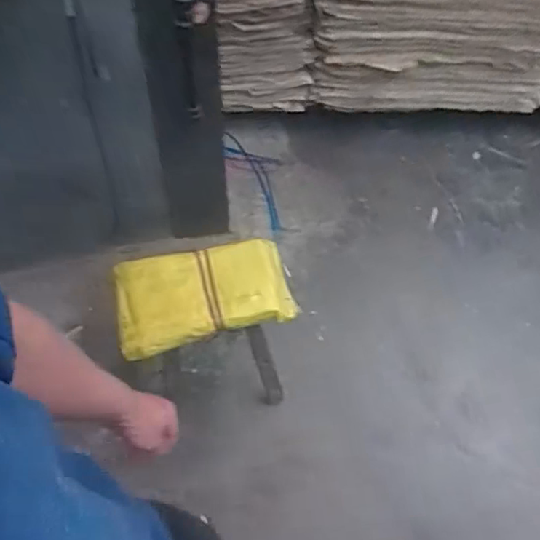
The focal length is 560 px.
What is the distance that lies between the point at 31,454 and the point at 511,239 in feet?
6.241

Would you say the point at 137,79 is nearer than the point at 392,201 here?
Yes

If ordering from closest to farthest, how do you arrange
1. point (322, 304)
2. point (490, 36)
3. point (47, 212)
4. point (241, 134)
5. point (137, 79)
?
point (137, 79)
point (47, 212)
point (322, 304)
point (490, 36)
point (241, 134)

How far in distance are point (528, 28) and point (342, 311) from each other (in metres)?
1.165

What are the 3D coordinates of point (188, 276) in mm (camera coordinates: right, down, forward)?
(-185, 14, 1265)

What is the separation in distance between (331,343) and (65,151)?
89.8 cm

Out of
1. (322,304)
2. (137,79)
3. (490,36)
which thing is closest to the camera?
(137,79)

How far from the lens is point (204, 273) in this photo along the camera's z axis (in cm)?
126.9

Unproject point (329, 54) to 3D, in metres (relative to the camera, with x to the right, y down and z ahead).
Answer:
(0.203, -0.737, 1.905)

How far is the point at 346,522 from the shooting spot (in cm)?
129.6

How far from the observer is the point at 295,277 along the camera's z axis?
1.740m

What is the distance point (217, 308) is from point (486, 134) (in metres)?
1.440

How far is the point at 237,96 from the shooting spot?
202.0 cm

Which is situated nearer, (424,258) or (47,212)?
(47,212)

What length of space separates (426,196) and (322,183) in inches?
15.10

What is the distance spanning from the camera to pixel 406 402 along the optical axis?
1.499 metres

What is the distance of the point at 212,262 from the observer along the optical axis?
1286mm

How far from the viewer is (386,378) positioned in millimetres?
1546

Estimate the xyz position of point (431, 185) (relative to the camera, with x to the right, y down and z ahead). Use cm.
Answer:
(59.6, -31.0, 204.9)

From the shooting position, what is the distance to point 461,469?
1.365 m

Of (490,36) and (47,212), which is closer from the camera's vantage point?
(47,212)

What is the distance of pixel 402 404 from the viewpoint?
4.903ft

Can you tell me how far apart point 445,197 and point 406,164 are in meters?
0.207
